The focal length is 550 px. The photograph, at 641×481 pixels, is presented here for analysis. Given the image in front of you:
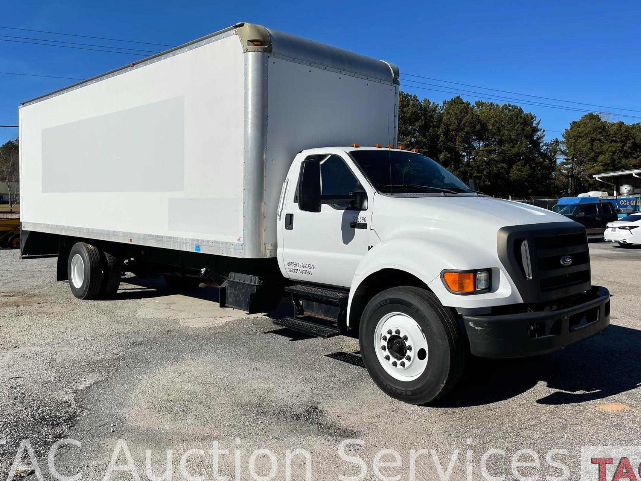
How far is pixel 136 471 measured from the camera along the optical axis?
352cm

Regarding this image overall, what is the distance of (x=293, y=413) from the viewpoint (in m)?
4.49

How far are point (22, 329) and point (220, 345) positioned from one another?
2833 millimetres

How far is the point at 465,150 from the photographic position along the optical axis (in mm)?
54856

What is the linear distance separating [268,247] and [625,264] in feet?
41.8

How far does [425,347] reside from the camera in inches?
177

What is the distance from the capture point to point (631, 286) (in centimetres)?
1097

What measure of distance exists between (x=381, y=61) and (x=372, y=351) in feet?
13.3

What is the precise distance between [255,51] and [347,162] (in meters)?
1.56

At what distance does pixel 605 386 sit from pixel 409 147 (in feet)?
143

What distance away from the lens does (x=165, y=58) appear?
284 inches

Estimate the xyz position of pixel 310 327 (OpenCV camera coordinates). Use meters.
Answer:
(-0.10, 0.88, 5.62)

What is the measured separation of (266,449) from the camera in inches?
152

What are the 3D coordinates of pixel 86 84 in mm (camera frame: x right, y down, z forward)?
(-3764, -2515, 8788)

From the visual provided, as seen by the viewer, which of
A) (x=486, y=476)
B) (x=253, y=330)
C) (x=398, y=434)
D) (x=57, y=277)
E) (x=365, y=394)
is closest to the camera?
(x=486, y=476)

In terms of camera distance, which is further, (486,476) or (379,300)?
(379,300)

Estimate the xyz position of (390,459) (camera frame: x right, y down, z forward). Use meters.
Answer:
(0.47, 1.46, 3.73)

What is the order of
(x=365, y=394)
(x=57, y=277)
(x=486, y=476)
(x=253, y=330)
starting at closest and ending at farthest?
(x=486, y=476) < (x=365, y=394) < (x=253, y=330) < (x=57, y=277)

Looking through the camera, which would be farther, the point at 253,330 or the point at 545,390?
the point at 253,330

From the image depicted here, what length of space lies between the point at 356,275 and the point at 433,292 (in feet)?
2.78

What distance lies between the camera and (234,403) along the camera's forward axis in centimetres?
469

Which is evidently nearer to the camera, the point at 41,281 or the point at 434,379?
the point at 434,379

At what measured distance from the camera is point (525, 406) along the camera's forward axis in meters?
4.64
